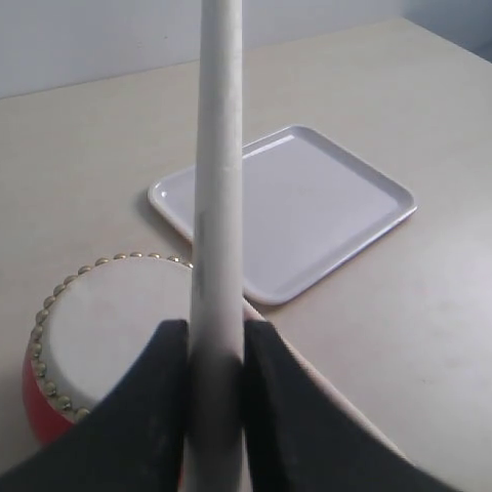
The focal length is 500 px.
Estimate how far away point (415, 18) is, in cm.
105.0
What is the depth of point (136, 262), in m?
0.32
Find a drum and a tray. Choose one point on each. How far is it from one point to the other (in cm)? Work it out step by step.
Drum: pixel (97, 322), depth ≈ 28.7 cm
Tray: pixel (316, 205), depth ≈ 55.5 cm
Difference across the image ≈ 19.3 cm
Depth difference = 55.5 - 28.7 = 26.8 cm
Total distance = √(difference across the image² + depth difference²) = √(19.3² + 26.8²) = 33.0 cm
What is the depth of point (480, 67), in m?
0.88
